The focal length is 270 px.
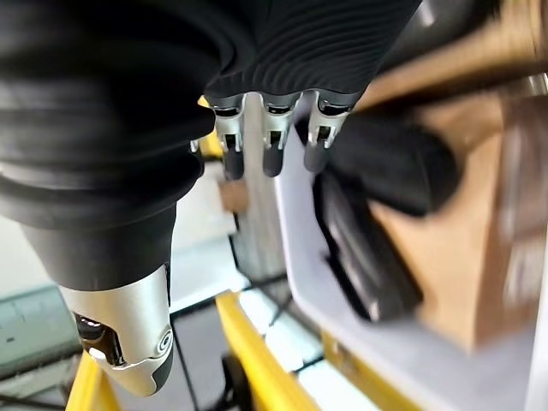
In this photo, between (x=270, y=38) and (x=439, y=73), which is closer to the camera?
(x=270, y=38)

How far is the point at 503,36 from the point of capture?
19.0 centimetres

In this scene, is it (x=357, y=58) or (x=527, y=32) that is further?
(x=527, y=32)

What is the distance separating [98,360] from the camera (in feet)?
0.27

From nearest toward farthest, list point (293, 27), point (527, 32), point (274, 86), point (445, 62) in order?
point (293, 27) < point (274, 86) < point (527, 32) < point (445, 62)

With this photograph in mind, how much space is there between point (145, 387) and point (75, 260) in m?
0.06

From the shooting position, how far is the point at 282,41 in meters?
0.07

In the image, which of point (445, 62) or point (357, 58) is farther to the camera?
point (445, 62)

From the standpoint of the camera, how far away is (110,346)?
0.08 meters

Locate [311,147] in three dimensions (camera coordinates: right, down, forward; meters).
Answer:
(0.032, -0.045, 0.170)

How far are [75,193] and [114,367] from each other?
61 mm

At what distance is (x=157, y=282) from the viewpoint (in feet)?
0.26

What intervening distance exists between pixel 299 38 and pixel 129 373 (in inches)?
4.32

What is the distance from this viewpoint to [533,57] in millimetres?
180

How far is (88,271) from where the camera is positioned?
2.60 inches

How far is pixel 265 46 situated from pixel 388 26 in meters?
0.03

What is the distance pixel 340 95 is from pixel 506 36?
186mm

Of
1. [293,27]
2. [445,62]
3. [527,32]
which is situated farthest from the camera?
[445,62]

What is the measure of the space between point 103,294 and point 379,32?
0.324 feet

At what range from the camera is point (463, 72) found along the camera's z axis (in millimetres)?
223

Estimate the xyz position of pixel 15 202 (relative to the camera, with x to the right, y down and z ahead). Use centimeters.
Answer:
(-4.7, -0.3, 5.2)

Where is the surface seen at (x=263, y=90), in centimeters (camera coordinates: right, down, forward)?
(0.1, -4.3, 9.1)

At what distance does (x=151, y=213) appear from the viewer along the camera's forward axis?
0.06m
